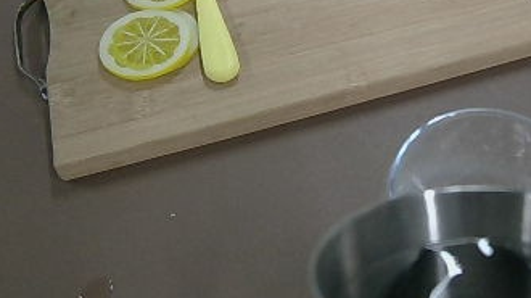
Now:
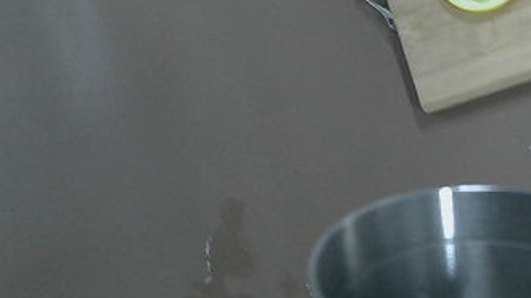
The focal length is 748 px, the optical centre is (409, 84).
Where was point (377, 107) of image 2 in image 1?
[10, 176]
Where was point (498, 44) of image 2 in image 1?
[152, 110]
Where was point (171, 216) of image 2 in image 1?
out of view
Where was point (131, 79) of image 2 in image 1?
out of view
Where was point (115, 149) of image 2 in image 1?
out of view
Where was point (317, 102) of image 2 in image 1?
out of view
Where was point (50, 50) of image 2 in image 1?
out of view
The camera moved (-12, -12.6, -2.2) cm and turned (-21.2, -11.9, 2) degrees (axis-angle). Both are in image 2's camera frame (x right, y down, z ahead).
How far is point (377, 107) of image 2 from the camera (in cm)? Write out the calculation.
Same point in image 1: (10, 176)
Lens distortion: small
Without the rotation = (10, 176) rotated by (21.2, 11.9, -2) degrees = (186, -91)
Parallax in y = -91 - 107 = -198 px
Pixels from centre = -91 - 84 = -175 px
Depth = (focal length * move down - pixels from centre * move ahead) / parallax = (748 * (-12.6) - (-175) * (-2.2)) / (-198) = (-9424.8 - 385) / (-198) = -9809.8 / (-198) = 49.5 cm
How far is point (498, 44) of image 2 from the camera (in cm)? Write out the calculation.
Same point in image 1: (152, 110)
Lens distortion: small
Without the rotation = (152, 110) rotated by (21.2, 11.9, -2) degrees = (305, -165)
Parallax in y = -165 - 44 = -209 px
Pixels from centre = -165 - 84 = -249 px
Depth = (focal length * move down - pixels from centre * move ahead) / parallax = (748 * (-12.6) - (-249) * (-2.2)) / (-209) = (-9424.8 - 547.8) / (-209) = -9972.6 / (-209) = 47.7 cm
